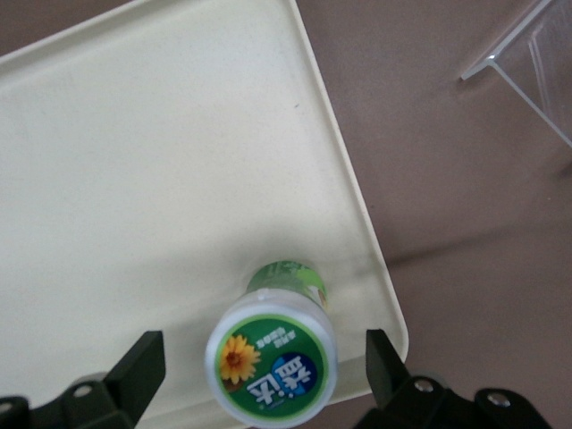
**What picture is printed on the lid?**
A yellow-orange flower

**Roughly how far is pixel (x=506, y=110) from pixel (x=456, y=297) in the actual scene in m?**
0.116 meters

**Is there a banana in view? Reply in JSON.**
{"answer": "no"}

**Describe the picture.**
A white-capped container with a green label sits on a pale tray between two black gripper fingers, with a clear plastic object on the brown surface at the upper right.

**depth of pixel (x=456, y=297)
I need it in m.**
0.213 meters

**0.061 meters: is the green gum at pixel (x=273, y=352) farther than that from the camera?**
yes

